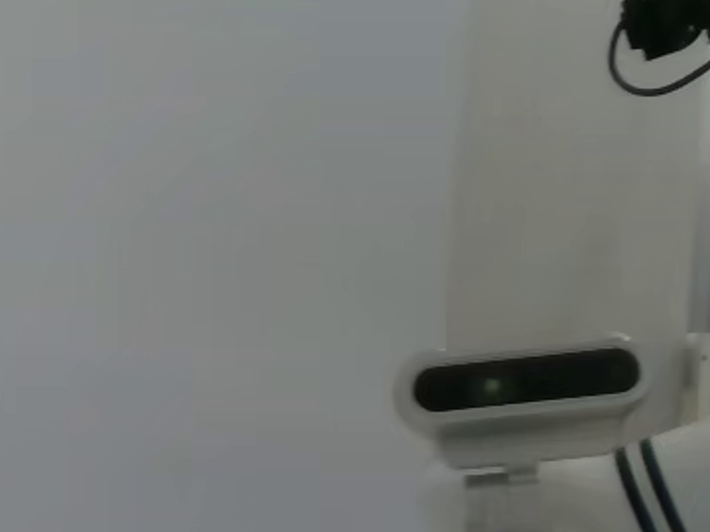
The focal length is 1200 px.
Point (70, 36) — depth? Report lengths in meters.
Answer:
About 0.944 m.
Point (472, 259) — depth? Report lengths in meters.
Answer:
About 1.920 m.
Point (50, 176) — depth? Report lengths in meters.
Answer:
About 0.936 m.
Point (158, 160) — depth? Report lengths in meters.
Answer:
About 0.938 m.
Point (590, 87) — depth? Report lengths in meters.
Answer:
About 1.926 m.
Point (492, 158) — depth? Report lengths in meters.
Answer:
About 1.931 m.
